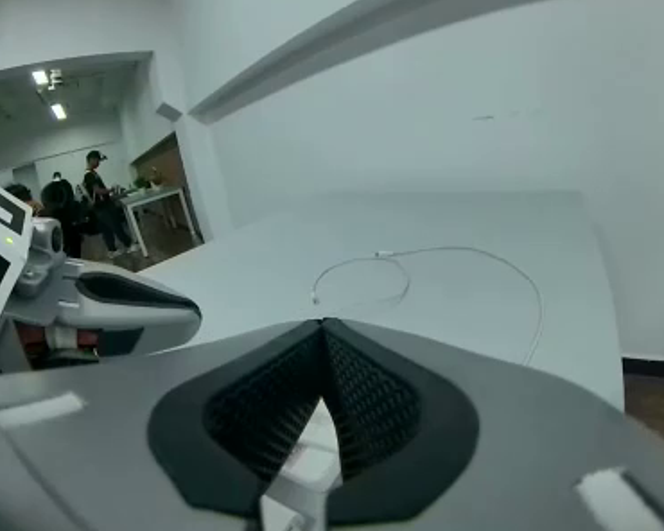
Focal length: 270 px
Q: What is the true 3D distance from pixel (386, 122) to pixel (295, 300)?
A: 86.8 centimetres
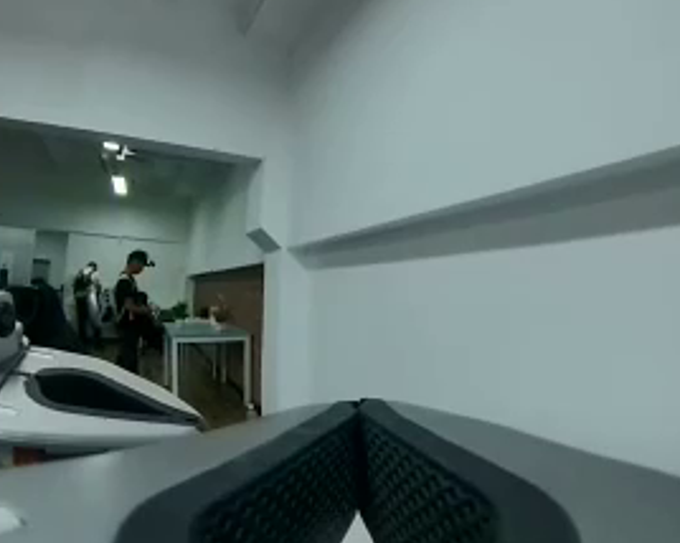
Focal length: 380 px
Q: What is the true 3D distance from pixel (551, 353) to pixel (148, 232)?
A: 565.8 centimetres
